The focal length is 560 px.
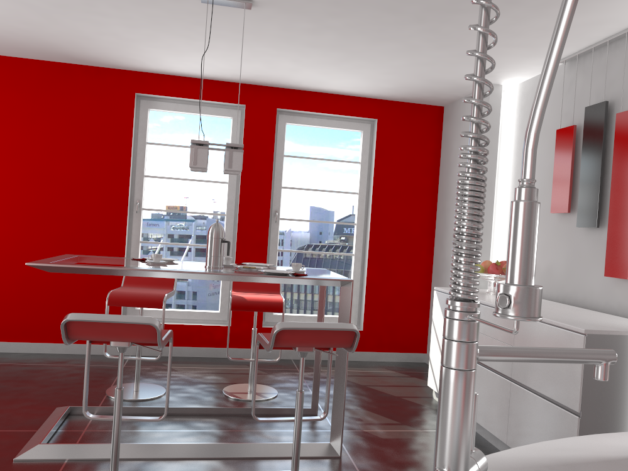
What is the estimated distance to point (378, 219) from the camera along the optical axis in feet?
18.2

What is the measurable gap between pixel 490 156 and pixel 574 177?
3.13 ft

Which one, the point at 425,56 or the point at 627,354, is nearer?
the point at 627,354

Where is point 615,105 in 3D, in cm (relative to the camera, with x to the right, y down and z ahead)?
(190, -81, 350)

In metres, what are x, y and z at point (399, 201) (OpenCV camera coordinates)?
(0.86, -0.34, 5.58)

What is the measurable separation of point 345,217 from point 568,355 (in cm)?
495

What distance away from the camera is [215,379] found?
4.52m

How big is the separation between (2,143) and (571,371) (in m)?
4.78

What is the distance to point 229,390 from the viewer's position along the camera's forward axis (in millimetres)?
4216

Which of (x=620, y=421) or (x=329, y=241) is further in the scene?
(x=329, y=241)

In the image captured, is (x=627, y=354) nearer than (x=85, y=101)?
Yes

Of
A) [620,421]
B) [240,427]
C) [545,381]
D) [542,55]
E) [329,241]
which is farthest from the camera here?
[329,241]

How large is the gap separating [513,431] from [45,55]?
4.63 meters

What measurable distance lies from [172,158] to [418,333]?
298 centimetres

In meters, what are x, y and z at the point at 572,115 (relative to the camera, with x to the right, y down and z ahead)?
(1.82, -0.85, 3.93)

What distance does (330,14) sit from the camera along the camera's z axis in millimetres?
3457

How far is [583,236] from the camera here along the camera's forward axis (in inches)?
147

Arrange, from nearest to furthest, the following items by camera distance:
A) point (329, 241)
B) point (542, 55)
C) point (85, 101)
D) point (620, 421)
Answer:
point (620, 421)
point (542, 55)
point (85, 101)
point (329, 241)

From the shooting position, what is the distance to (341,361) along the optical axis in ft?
10.3

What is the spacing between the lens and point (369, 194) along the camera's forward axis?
5.60 meters

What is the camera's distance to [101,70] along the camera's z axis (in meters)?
5.04

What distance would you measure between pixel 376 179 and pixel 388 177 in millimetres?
132

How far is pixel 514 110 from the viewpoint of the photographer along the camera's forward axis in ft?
15.4
